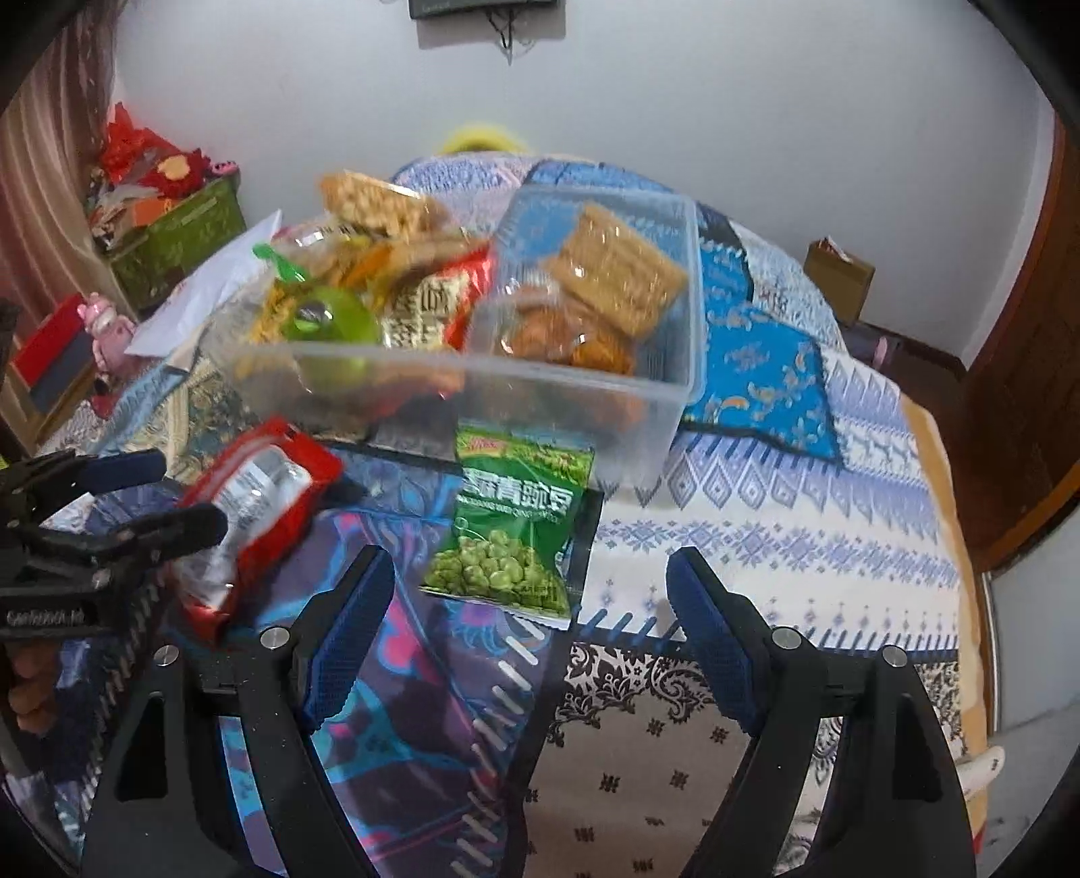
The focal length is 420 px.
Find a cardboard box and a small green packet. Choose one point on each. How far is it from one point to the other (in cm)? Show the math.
Cardboard box: pixel (842, 281), depth: about 81.5 cm
Small green packet: pixel (523, 489), depth: about 15.4 cm
Gap across the image: about 95.8 cm
Depth gap = 81.5 - 15.4 = 66.1 cm
Total distance = sqrt(gap across the image^2 + depth gap^2) = sqrt(95.8^2 + 66.1^2) = 116.4 cm
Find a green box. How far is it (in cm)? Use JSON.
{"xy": [215, 215], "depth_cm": 102.5}
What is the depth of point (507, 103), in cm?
88.0
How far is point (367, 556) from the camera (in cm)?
10.1
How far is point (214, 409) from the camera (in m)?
0.25
